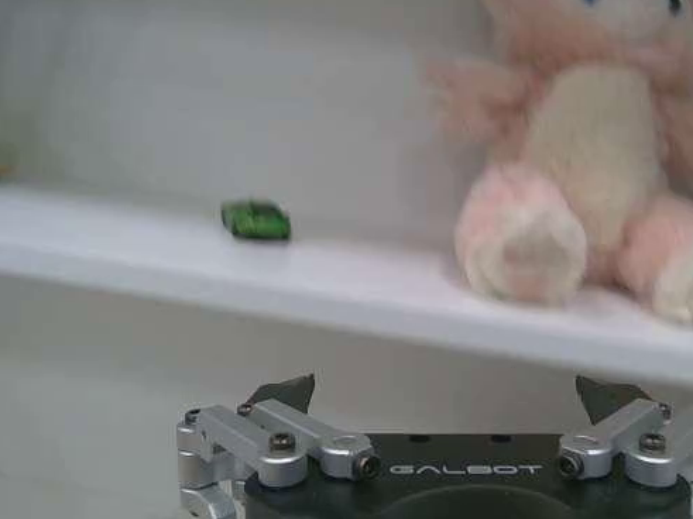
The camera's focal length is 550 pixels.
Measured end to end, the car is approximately 49 millimeters.
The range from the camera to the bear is 369 millimeters.
